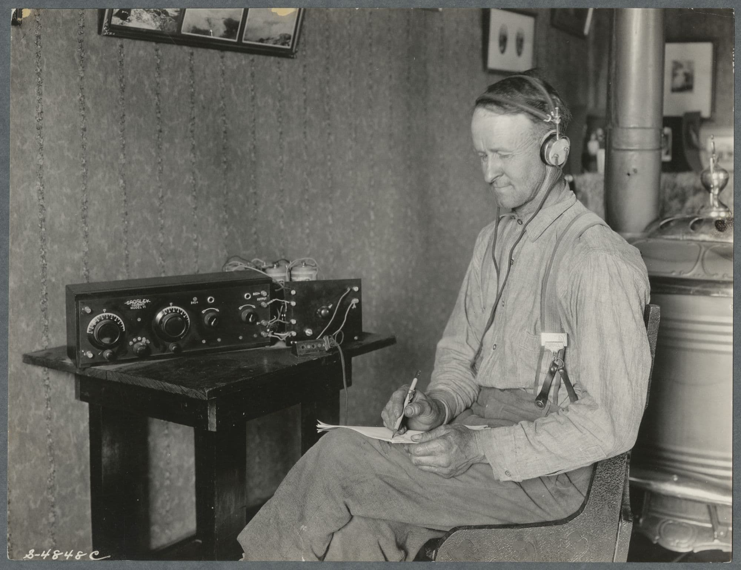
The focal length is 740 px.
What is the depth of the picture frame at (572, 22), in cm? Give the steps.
Opposite edges: (550, 21), (592, 21)
Physical size: about 25.4 cm
Size in the image = 592 - 550 = 42 px
Distance = focal length * physical size / size in the image = 740 * 25.4 / 42 = 447.5 cm
